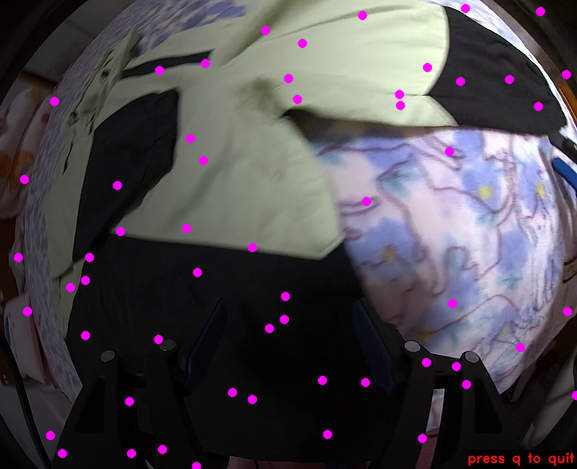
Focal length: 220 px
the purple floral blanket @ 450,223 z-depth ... 5.6 inches.
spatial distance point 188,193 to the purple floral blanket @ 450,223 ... 8.9 inches.
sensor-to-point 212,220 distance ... 7.0 inches.
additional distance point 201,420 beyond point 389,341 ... 4.5 inches.
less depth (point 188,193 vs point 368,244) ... Point 368,244.
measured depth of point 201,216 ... 7.1 inches.
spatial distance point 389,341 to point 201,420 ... 10.0 inches.
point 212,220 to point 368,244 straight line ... 5.0 inches.
